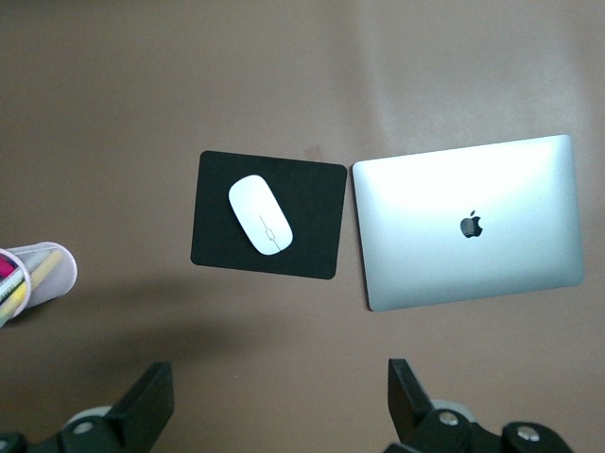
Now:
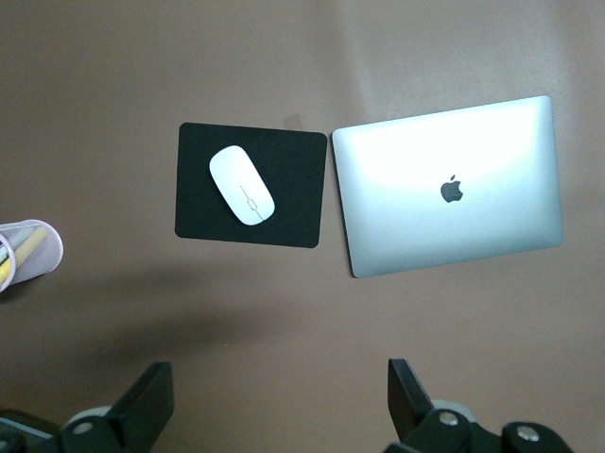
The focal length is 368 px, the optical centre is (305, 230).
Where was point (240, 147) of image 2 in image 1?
[260, 177]
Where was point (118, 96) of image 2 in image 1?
[141, 123]
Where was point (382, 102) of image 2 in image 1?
[403, 136]
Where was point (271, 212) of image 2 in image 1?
[289, 243]
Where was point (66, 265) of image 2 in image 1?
[79, 289]
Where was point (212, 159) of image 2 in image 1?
[231, 187]
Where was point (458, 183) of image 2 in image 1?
[477, 219]
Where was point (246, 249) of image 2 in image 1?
[261, 279]
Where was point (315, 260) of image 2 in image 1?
[331, 292]
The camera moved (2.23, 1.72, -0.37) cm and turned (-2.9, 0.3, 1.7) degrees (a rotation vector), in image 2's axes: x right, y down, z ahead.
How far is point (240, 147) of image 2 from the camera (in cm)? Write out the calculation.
Match in image 1: (260, 177)
Lens distortion: small
Corrected for the turn = (260, 177) rotated by (2.9, -0.3, -1.7) degrees = (256, 159)
Parallax in x = 256 - 240 = 16 px
Pixels from centre = 256 - 305 = -49 px
Depth = (focal length * move right - pixels from centre * move ahead) / parallax = (368 * 2.23 - (-49) * (-0.37)) / 16 = (820.64 - 18.13) / 16 = 802.51 / 16 = 50.2 cm
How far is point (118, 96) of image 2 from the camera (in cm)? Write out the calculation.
Match in image 1: (141, 123)
Lens distortion: small
Corrected for the turn = (141, 123) rotated by (2.9, -0.3, -1.7) degrees = (133, 107)
Parallax in x = 133 - 118 = 15 px
Pixels from centre = 133 - 305 = -172 px
Depth = (focal length * move right - pixels from centre * move ahead) / parallax = (368 * 2.23 - (-172) * (-0.37)) / 15 = (820.64 - 63.64) / 15 = 757 / 15 = 50.5 cm
